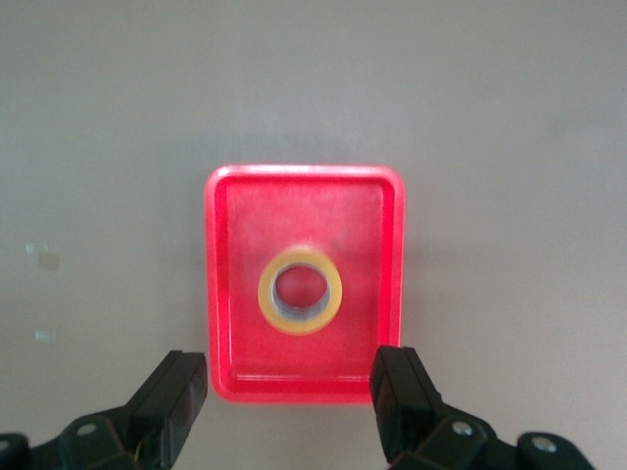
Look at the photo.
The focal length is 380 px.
[INFO] true width of the tape roll at <295, 320> (meters): 0.109
[INFO] the tape roll at <295, 320> depth (from camera) (meters): 0.506
